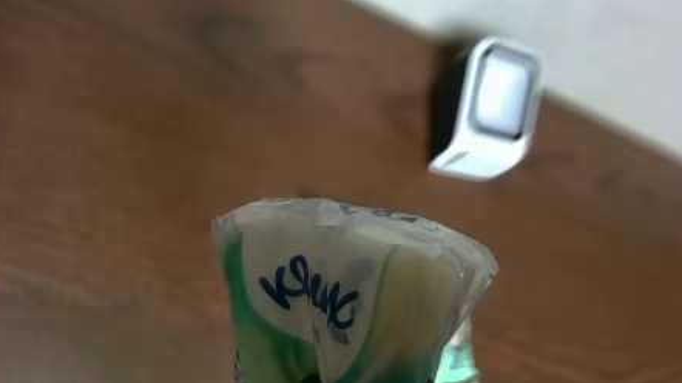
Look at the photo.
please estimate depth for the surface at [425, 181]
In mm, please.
526
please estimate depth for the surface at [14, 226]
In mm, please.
364
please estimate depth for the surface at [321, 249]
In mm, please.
88
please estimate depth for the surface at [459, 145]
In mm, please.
479
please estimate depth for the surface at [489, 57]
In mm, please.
484
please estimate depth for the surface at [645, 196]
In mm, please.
680
